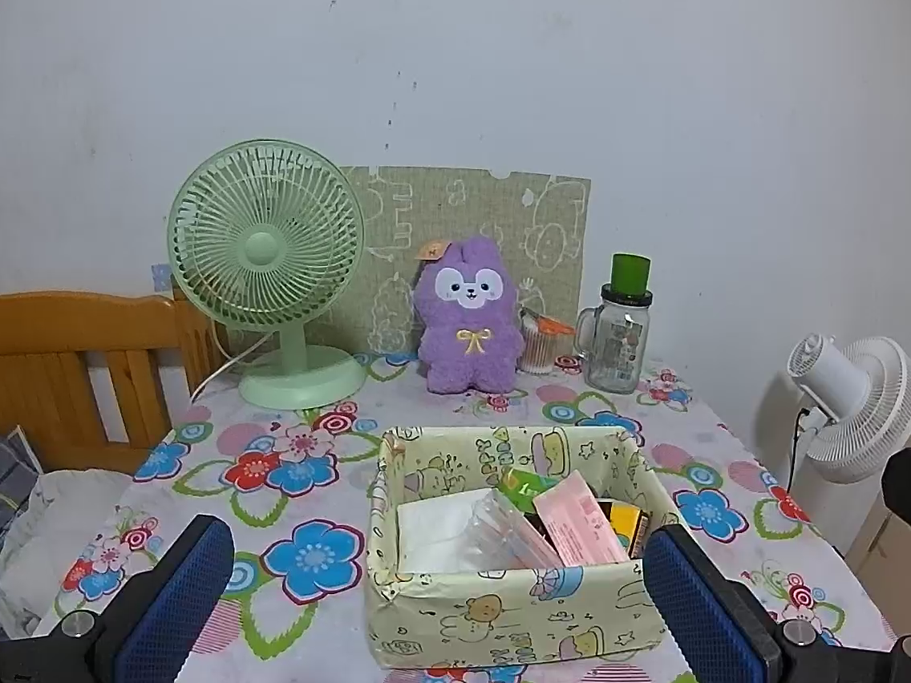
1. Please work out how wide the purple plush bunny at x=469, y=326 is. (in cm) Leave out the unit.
13.3
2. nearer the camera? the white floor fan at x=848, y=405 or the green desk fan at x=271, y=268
green desk fan
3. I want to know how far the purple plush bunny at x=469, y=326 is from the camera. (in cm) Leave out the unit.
63.0
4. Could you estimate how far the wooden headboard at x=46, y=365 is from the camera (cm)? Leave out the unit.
70.6
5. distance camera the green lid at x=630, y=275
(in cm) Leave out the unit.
59.8
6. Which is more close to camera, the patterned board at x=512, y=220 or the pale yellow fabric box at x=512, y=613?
pale yellow fabric box
